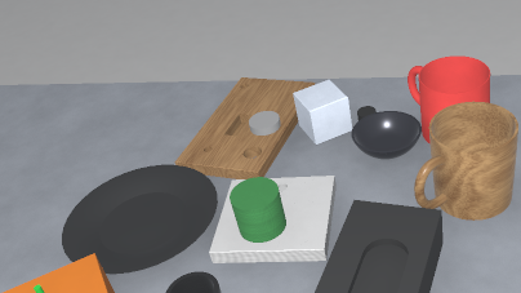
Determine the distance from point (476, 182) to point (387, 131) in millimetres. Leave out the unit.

185

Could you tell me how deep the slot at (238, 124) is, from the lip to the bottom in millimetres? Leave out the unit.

14

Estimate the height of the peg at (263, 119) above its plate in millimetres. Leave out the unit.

10

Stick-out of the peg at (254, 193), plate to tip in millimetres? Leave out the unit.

45

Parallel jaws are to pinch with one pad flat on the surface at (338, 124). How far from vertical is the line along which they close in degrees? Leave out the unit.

90

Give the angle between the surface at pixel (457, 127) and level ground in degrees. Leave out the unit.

89

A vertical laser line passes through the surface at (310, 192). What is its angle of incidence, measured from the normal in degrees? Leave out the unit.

0

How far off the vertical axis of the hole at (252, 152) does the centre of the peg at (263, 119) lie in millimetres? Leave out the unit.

53

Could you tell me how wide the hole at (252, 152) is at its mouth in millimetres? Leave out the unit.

23

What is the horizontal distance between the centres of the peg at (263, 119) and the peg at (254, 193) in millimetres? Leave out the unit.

181

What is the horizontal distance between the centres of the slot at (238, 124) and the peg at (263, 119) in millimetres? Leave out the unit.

38

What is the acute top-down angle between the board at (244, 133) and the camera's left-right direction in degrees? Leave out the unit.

66

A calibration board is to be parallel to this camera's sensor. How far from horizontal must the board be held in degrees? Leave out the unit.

55

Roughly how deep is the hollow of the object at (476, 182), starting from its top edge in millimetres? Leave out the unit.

85

